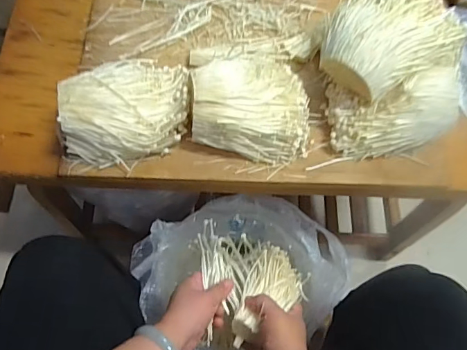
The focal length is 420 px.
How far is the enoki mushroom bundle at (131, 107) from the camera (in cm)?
50.2
